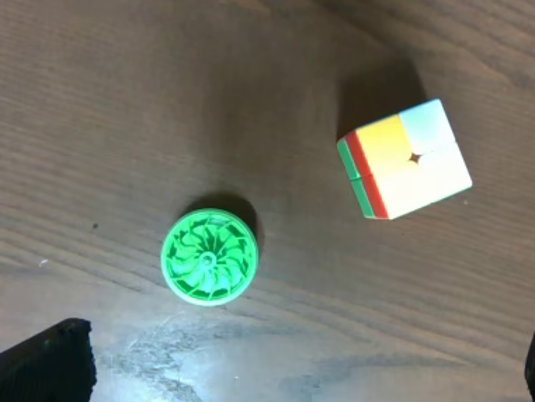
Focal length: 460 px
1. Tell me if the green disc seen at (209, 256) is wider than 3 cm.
Yep.
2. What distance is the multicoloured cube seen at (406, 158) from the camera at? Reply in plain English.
In this image, the depth of the multicoloured cube seen at (406, 158) is roughly 23.2 cm.
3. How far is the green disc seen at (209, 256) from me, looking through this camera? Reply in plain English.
The z-distance from the camera to the green disc seen at (209, 256) is 24.1 cm.
